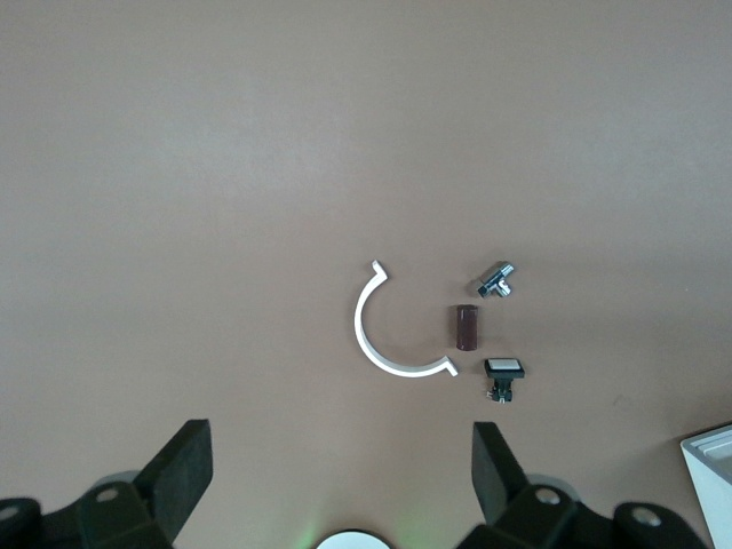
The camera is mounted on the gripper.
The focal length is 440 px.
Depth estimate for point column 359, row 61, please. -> 58.9 centimeters.
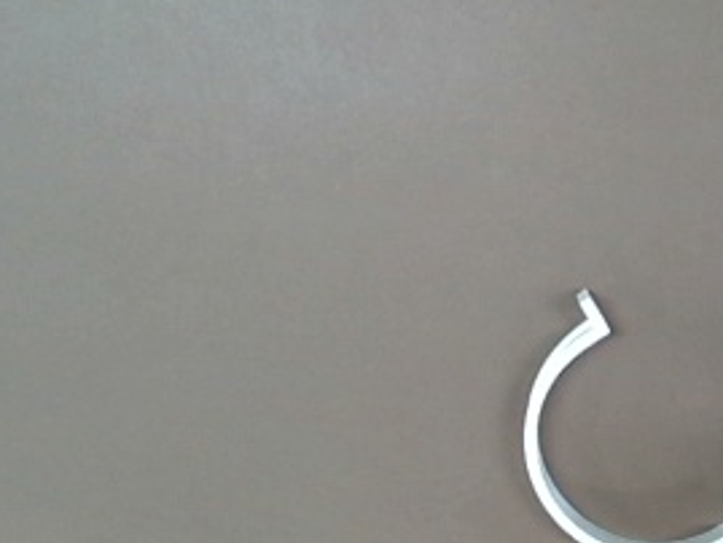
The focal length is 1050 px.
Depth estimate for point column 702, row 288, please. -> 61.9 centimeters.
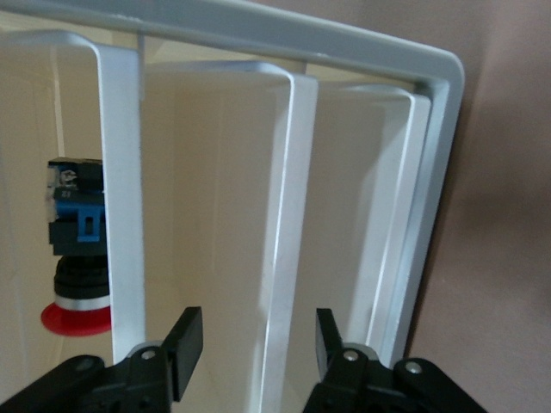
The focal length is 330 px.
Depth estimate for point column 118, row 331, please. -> 12.8 centimeters.
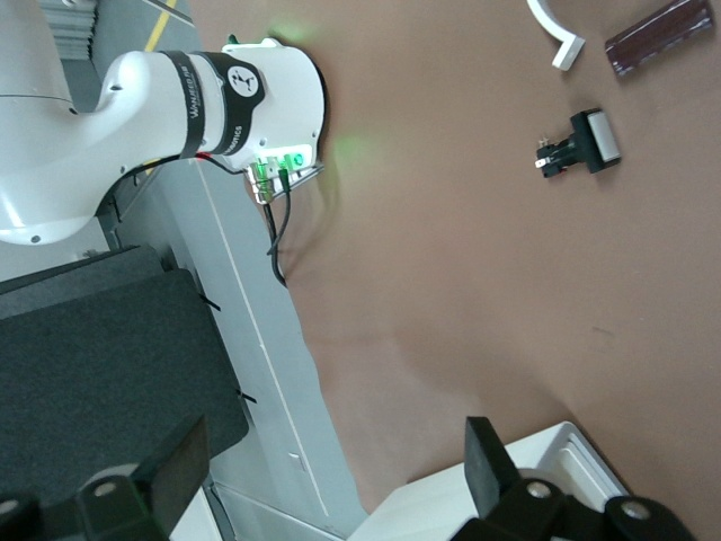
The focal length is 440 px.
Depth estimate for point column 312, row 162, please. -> 62.5 centimeters.
